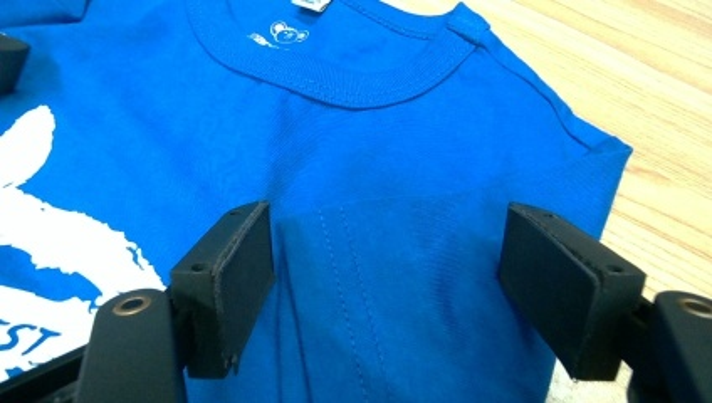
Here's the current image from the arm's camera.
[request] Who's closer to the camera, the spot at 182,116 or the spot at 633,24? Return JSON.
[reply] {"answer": "spot at 182,116"}
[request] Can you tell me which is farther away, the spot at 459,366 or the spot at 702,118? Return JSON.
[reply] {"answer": "spot at 702,118"}
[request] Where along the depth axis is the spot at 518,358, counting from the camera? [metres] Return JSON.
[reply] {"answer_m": 0.085}
